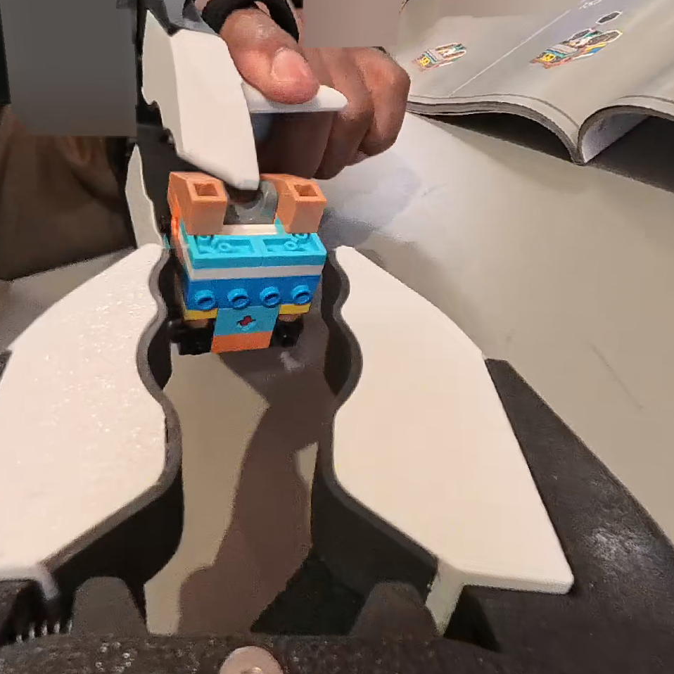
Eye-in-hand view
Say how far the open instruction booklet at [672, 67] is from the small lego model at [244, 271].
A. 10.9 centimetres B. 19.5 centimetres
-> B.
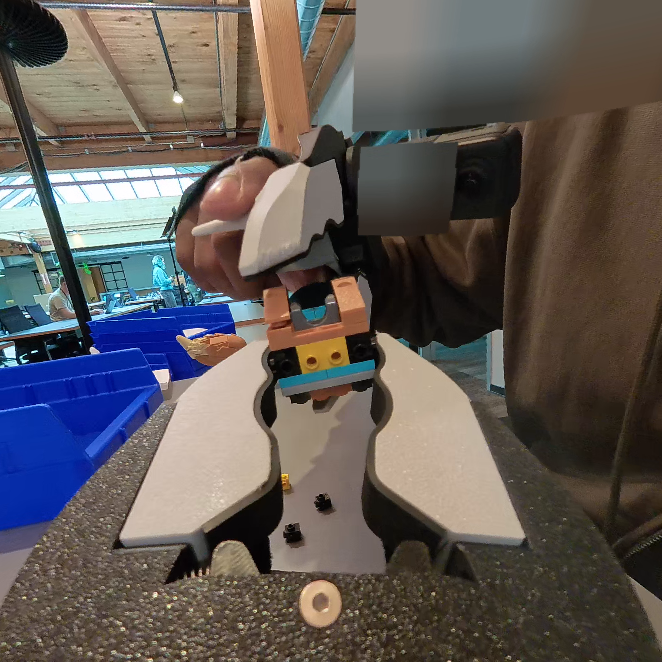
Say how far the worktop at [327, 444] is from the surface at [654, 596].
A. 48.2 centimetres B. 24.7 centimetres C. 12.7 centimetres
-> B.
